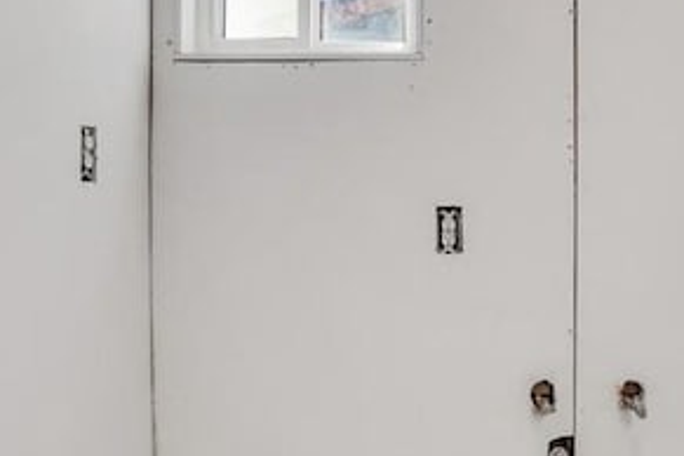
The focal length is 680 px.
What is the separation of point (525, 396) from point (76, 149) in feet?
3.54

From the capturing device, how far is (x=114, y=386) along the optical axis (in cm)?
152

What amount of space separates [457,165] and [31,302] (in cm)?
88

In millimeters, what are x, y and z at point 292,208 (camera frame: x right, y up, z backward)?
(-103, 48, -1666)

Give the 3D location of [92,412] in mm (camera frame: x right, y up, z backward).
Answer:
(-449, -346, -1425)

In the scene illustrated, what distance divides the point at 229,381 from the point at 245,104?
0.65 meters

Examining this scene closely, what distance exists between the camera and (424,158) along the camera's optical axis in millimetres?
1603

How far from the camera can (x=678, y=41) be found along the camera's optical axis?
1.50m

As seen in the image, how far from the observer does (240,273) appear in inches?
66.8

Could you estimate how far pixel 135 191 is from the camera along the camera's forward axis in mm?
1636

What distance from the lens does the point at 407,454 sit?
1636 millimetres

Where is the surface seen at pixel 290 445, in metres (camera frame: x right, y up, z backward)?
(-0.11, -0.51, -1.69)

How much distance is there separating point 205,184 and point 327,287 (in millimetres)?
374

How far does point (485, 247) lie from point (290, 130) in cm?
54

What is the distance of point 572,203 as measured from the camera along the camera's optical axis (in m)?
1.55

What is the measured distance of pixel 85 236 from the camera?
4.56ft

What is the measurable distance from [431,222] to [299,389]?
0.50 m

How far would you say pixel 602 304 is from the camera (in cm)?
155
